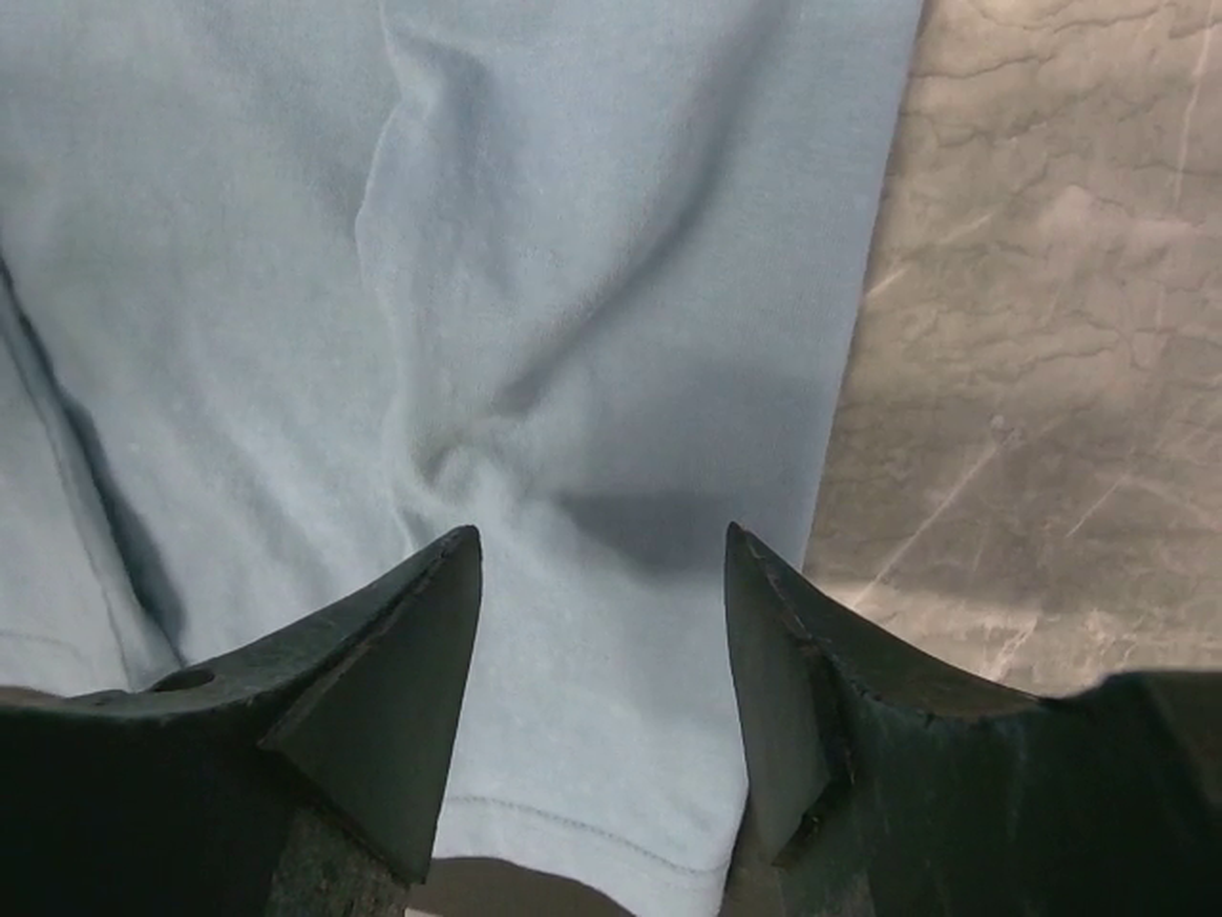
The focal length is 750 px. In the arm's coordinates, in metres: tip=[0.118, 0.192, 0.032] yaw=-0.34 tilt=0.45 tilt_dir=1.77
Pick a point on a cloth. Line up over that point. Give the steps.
Cloth: pixel (375, 277)
Going straight down, the gripper lands at: (629, 488)
Gap right in the picture ≈ -0.055 m
Gap up in the picture ≈ 0.045 m
Picture right, in the arm's axes = (cos(yaw), sin(yaw)) = (cos(-0.34), sin(-0.34)) = (0.943, -0.333)
Picture up, in the arm's axes = (-sin(yaw), cos(yaw)) = (0.333, 0.943)
Move = gap right × picture right + gap up × picture up = -0.055 × (0.943, -0.333) + 0.045 × (0.333, 0.943) = (-0.037, 0.061) m
Target = tip + move = (0.118, 0.192) + (-0.037, 0.061) = (0.081, 0.253) m
Length of the move = √((-0.037)² + 0.061²) = 0.071 m
Already lined up (within 0.02 m)? 0.071 ≥ 0.02, so no
